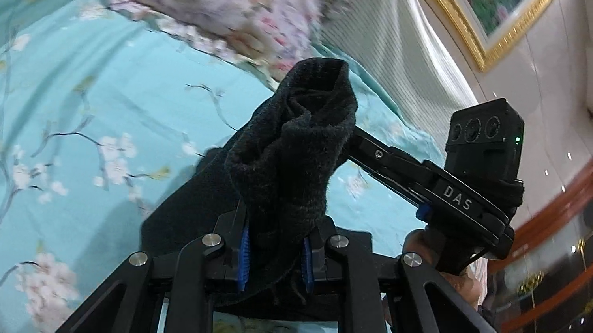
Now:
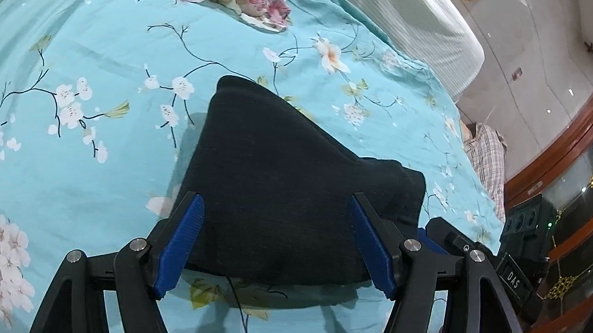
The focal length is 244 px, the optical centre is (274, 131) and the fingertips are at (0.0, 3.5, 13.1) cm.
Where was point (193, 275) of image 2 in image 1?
[215, 316]
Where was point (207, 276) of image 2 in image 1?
[226, 316]
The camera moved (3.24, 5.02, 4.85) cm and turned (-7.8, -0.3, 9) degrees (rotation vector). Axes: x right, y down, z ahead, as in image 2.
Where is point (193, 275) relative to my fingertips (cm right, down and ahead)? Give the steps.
In image 1: (215, 316)
Lens distortion: too large to triangulate
Estimated depth ≈ 15.1 cm
Right of the camera ≈ -6.1 cm
Down from the camera ≈ 10.7 cm
Offset = (right, down, depth) - fingertips = (-6.1, 10.7, 15.1) - (0.0, 3.5, 13.1) = (-6.1, 7.2, 2.0) cm
Between the fingers? no
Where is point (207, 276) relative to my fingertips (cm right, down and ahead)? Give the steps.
In image 1: (226, 316)
Lens distortion: too large to triangulate
Estimated depth ≈ 15.6 cm
Right of the camera ≈ -5.1 cm
Down from the camera ≈ 11.0 cm
Offset = (right, down, depth) - fingertips = (-5.1, 11.0, 15.6) - (0.0, 3.5, 13.1) = (-5.1, 7.5, 2.5) cm
Between the fingers? no
